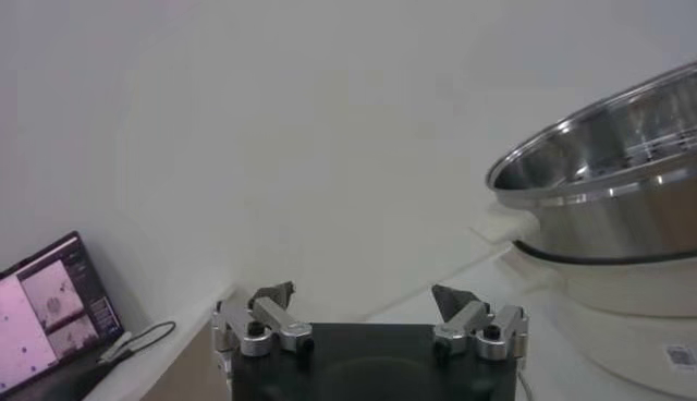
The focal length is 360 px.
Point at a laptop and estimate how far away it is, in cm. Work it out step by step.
Location: (59, 319)
Endpoints: (15, 265), (63, 366)
Span in pixels = sqrt((63 - 15)^2 + (366 - 265)^2) = 112 px
True span: about 22.9 cm
Depth = focal length * true span / span in pixels = 360 * 22.9 / 112 = 73.6 cm
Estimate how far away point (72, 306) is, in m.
0.717
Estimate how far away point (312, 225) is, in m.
0.720
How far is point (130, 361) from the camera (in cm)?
55.9
